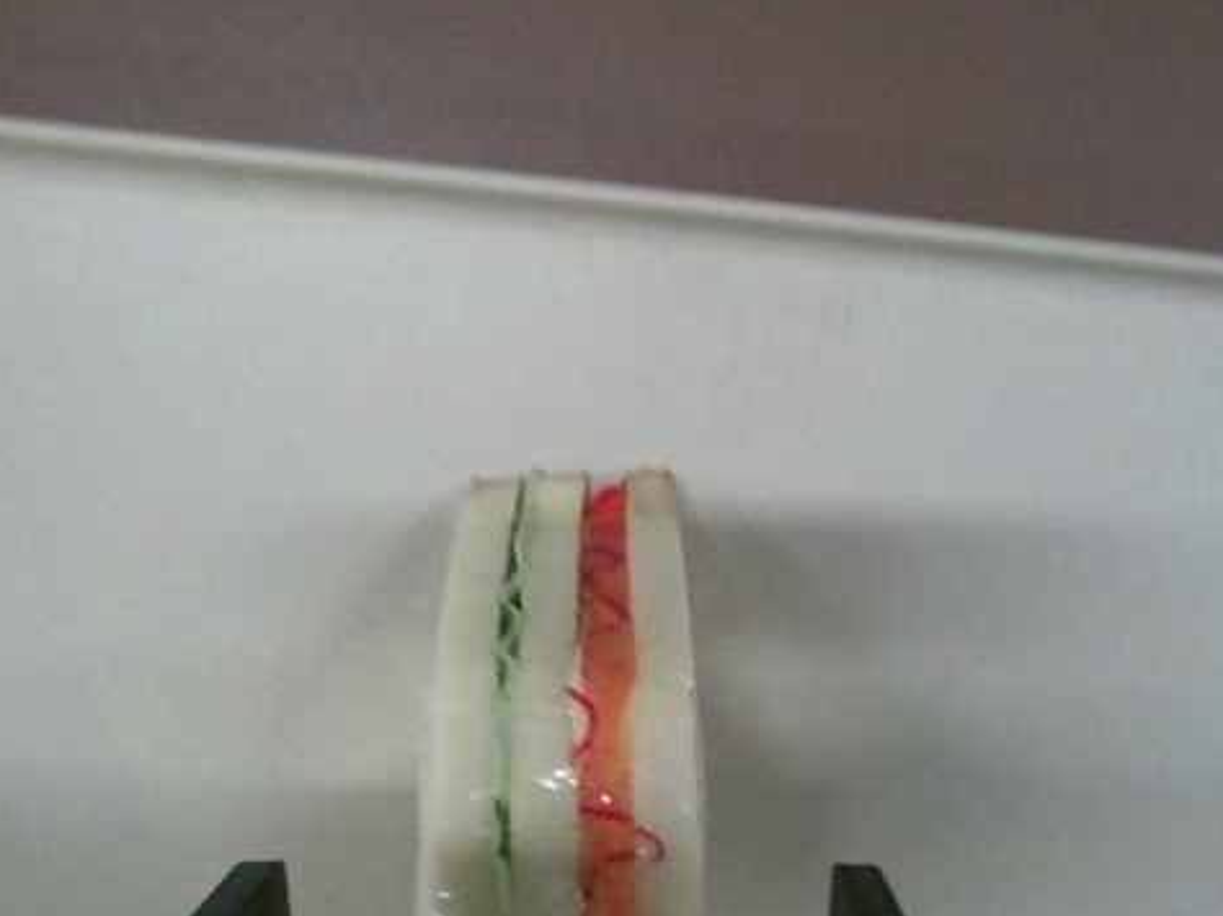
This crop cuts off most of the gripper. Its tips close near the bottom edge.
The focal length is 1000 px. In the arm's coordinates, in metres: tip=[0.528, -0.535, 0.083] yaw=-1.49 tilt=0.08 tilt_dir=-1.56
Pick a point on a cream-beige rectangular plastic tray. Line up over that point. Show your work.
Cream-beige rectangular plastic tray: at (1056, 519)
Going straight down, the gripper lands at: (567, 886)
Error right in the picture ≈ 0.119 m
Error up in the picture ≈ 0.050 m
Picture right, in the arm's axes = (cos(yaw), sin(yaw)) = (cos(-1.49), sin(-1.49)) = (0.081, -0.997)
Picture up, in the arm's axes = (-sin(yaw), cos(yaw)) = (0.997, 0.081)
Move = error right × picture right + error up × picture up = 0.119 × (0.081, -0.997) + 0.050 × (0.997, 0.081) = (0.059, -0.115) m
Goal = tip + move = (0.528, -0.535) + (0.059, -0.115) = (0.587, -0.650) m
Distance to move = √(0.059² + (-0.115)²) = 0.129 m
Lined up before moving (within 0.02 m)? 0.129 ≥ 0.02, so no
